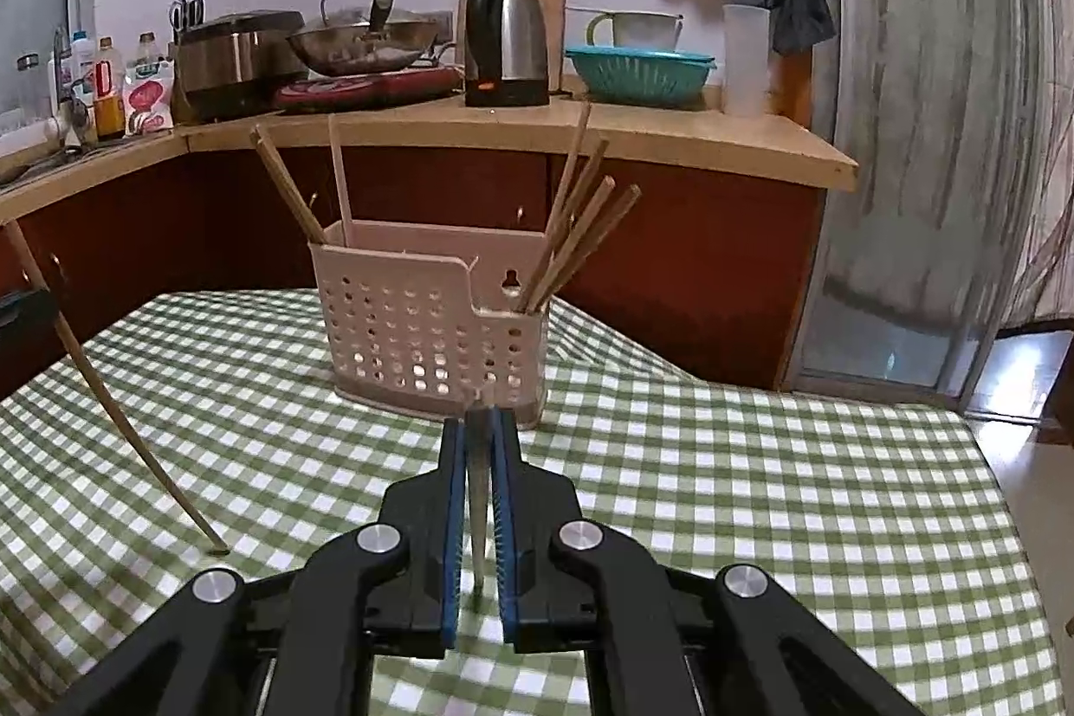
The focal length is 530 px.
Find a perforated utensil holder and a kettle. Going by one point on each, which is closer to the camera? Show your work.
Perforated utensil holder: pixel (425, 325), depth ≈ 39.0 cm
Kettle: pixel (507, 44), depth ≈ 78.4 cm
Comparison: 39.0 < 78.4
Answer: perforated utensil holder
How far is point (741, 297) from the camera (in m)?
0.662
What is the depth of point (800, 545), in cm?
28.2
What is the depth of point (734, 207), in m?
0.615
